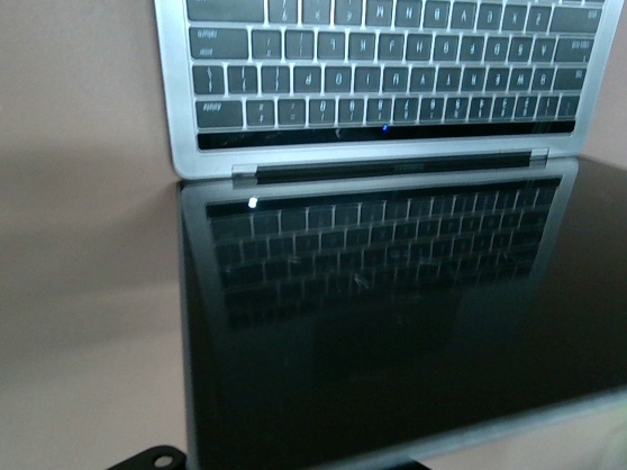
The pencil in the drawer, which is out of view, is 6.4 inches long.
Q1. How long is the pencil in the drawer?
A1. The pencil in the drawer is 6.4 inches long.

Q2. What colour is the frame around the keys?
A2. Silver

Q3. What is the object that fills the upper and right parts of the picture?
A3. An open laptop

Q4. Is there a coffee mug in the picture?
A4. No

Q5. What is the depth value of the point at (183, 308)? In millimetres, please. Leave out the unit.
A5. 140

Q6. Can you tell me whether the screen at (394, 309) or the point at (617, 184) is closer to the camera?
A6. screen at (394, 309)

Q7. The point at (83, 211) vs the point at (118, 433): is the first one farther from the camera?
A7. No

